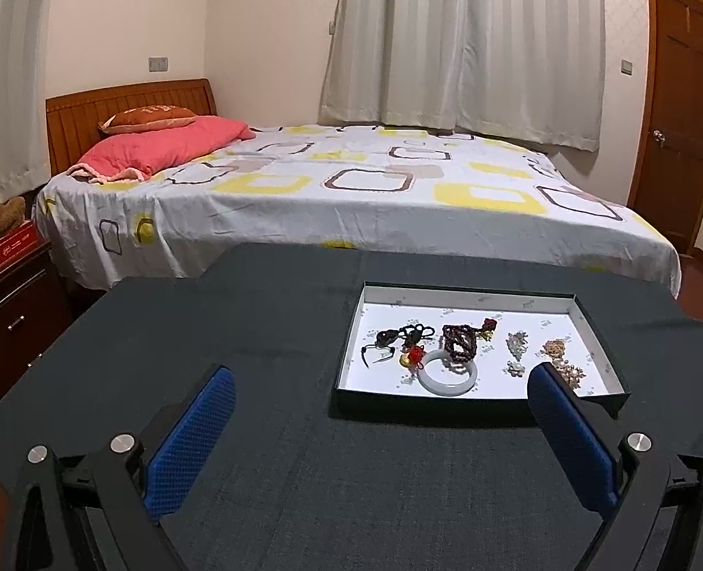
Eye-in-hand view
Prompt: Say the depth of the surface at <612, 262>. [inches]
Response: 24.9 in

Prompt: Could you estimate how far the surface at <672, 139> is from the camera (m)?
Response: 1.463 m

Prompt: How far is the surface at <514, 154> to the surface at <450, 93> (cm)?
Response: 55.8 cm

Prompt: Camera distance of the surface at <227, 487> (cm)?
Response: 26.7 cm

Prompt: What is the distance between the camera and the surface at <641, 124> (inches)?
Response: 59.8 in

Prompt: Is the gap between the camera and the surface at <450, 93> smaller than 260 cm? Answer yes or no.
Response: yes

